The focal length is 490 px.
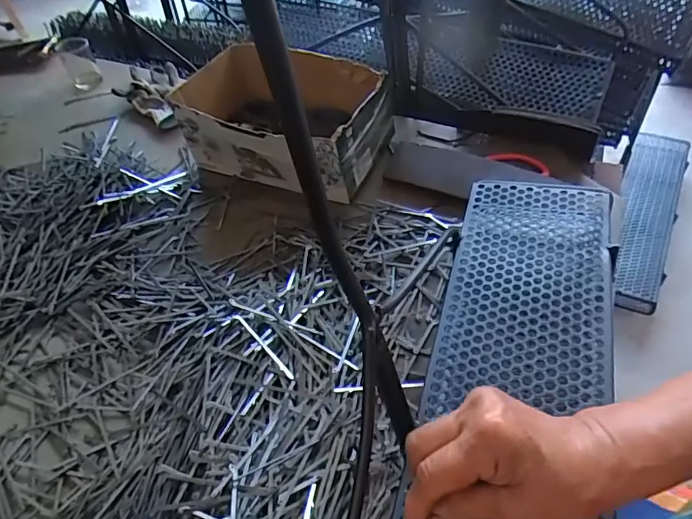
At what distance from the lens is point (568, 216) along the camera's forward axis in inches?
20.16

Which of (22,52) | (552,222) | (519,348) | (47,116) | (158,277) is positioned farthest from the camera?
(22,52)

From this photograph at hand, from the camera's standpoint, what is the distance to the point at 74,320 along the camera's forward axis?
0.60m

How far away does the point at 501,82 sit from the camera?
0.80m

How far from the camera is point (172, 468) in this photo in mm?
440

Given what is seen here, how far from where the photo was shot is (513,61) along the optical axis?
80.5 cm

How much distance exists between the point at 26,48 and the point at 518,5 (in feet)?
3.28

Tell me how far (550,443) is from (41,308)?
1.993ft

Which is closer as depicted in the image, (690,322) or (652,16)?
(652,16)

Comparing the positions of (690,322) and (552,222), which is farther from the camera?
(690,322)

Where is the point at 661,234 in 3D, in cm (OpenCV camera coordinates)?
(75.5, -5.9, 118.2)

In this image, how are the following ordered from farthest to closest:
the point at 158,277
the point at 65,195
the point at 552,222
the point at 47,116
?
the point at 47,116 → the point at 65,195 → the point at 158,277 → the point at 552,222

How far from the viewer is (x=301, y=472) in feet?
1.39

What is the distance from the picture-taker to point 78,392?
1.774ft

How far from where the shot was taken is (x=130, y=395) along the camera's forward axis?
53.1cm

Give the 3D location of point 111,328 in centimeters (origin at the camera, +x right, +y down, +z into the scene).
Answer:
(-27.9, 8.2, 58.8)

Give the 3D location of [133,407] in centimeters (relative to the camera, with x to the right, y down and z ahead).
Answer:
(-22.0, 15.3, 51.2)

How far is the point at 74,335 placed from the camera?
59.0 centimetres

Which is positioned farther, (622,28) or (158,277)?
(622,28)

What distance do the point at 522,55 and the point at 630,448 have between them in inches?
27.64

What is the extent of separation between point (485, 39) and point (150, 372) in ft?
2.53

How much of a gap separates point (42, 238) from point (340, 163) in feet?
1.39

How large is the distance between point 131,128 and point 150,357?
1.580 ft
